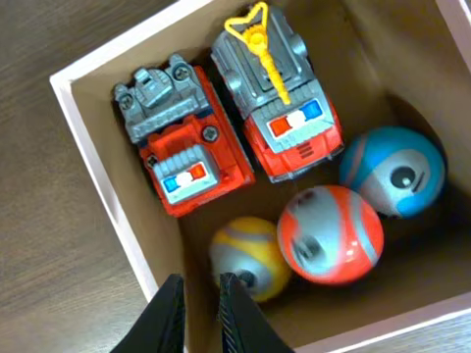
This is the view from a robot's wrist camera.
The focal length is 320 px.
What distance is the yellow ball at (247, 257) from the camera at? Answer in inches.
roughly 8.0 in
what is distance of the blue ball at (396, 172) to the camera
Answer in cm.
roughly 19.0 cm
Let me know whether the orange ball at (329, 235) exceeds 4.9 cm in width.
yes
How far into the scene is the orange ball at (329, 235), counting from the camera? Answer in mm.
roughly 180 mm
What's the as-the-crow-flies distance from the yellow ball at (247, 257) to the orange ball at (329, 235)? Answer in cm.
roughly 5.2 cm
